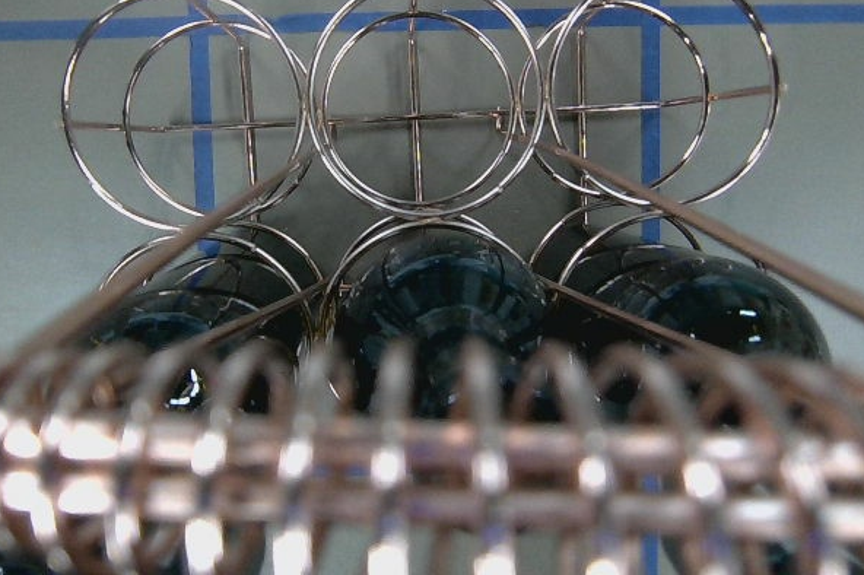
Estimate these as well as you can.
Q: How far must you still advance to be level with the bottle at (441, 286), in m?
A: around 0.035 metres
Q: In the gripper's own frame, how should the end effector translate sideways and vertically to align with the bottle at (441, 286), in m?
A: left 0.003 metres, then up 0.038 metres
